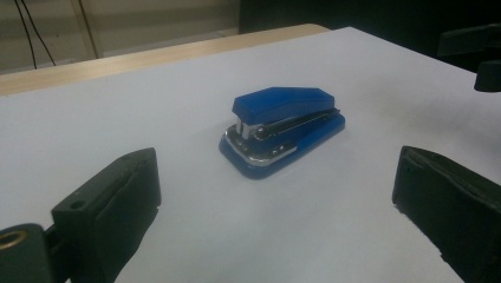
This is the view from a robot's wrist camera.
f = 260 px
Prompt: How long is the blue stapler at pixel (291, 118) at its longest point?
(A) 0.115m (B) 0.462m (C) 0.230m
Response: A

